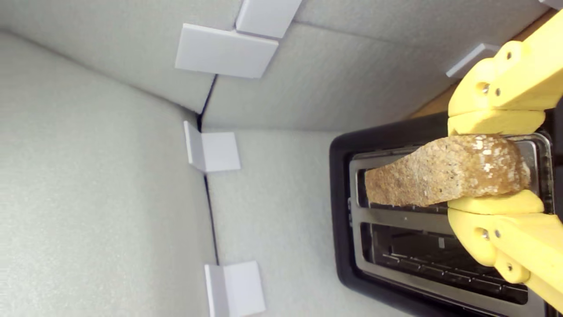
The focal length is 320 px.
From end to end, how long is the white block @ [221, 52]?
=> Approximately 4.9 inches.
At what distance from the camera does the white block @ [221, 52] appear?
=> Approximately 17.1 inches.
